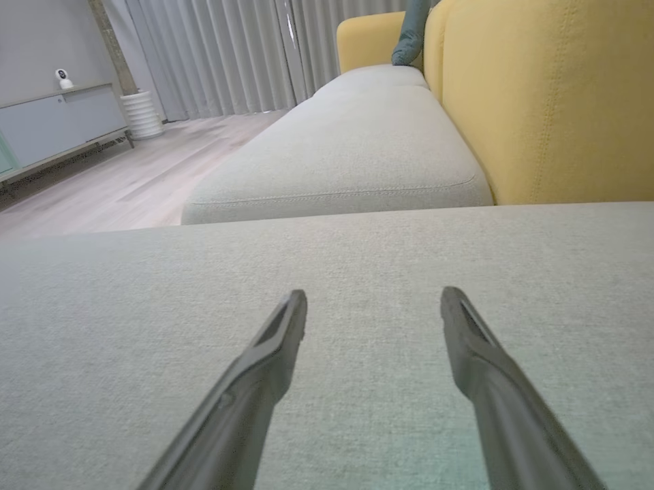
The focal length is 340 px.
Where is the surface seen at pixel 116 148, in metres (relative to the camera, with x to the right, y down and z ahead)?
(-1.738, -0.801, 3.063)

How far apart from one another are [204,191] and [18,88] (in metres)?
2.740

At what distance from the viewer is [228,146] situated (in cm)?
252.4

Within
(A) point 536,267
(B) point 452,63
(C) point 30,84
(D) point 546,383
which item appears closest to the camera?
(D) point 546,383

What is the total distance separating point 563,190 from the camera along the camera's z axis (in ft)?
1.390

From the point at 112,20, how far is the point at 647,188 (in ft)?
13.752

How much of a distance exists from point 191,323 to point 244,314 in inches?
1.45

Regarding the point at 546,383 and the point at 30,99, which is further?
the point at 30,99

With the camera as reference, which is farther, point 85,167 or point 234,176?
point 85,167

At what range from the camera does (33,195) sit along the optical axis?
2158mm

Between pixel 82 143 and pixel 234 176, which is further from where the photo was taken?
pixel 82 143

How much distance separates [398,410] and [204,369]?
4.58 inches

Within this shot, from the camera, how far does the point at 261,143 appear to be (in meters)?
0.804

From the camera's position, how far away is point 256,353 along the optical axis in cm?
8.3

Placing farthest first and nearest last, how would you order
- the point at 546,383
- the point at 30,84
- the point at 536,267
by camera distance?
the point at 30,84
the point at 536,267
the point at 546,383

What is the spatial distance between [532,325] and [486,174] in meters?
0.502

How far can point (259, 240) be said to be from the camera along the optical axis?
350 millimetres

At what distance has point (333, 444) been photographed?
0.148 meters

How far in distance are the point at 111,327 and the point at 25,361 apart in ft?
0.186

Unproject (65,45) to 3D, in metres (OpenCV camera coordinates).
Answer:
(-1.983, -1.517, 2.823)

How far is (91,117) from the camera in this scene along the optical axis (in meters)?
2.637

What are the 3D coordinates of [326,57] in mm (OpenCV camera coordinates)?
(7, -1790, 3365)

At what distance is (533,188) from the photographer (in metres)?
0.453
